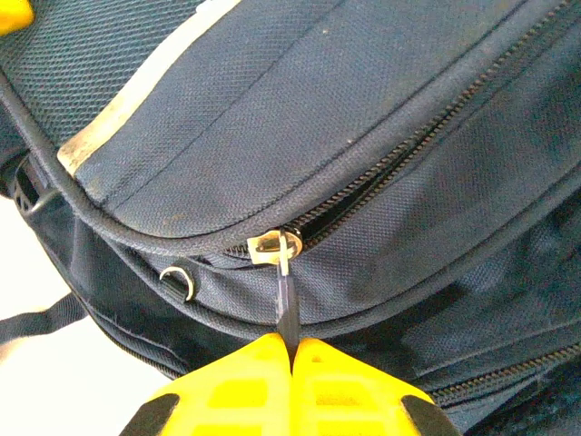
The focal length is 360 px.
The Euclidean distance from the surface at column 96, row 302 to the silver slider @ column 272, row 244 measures eleven centimetres.
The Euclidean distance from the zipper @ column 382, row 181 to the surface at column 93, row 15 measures eleven centimetres.
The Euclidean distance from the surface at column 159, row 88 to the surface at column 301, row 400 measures nine centimetres.
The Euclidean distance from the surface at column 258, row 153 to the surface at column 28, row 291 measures twenty centimetres.
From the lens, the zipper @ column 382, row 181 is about ten centimetres away.
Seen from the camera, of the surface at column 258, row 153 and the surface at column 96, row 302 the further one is the surface at column 96, row 302.
